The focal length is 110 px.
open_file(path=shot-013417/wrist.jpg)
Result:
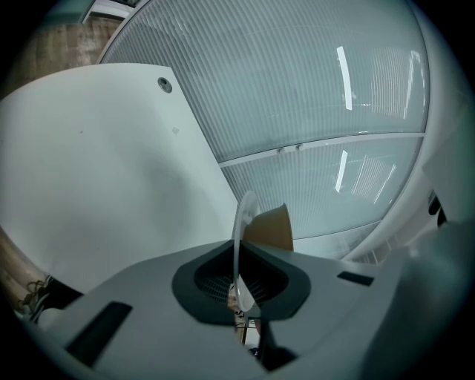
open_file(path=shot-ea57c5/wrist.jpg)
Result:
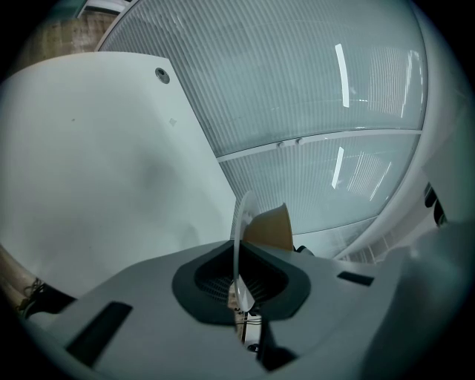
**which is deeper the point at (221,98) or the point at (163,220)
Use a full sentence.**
In this photo, of the point at (221,98) and the point at (163,220), the more distant one is the point at (221,98).

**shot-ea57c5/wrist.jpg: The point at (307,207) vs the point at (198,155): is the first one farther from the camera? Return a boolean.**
True

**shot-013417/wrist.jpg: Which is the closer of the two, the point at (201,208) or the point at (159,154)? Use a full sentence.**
Of the point at (201,208) and the point at (159,154), the camera is closer to the point at (159,154).

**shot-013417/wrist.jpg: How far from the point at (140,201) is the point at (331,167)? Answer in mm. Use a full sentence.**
The point at (140,201) lies at a distance from the point at (331,167) of about 858 mm.

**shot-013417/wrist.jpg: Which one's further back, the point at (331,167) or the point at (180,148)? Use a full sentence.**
From the camera's viewpoint, the farther of the point at (331,167) and the point at (180,148) is the point at (331,167).

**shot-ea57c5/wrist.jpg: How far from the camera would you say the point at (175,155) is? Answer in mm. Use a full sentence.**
From the lens, the point at (175,155) is about 286 mm away.

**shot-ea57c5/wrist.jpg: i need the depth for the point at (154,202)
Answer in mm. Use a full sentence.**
The camera is separated from the point at (154,202) by 212 mm.

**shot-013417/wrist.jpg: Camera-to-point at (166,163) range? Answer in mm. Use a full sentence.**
The depth of the point at (166,163) is 266 mm.

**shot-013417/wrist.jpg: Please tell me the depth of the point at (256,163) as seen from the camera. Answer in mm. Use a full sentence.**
The depth of the point at (256,163) is 612 mm.

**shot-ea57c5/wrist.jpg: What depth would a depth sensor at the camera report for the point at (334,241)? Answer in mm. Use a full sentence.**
The image puts the point at (334,241) at a depth of 1272 mm.

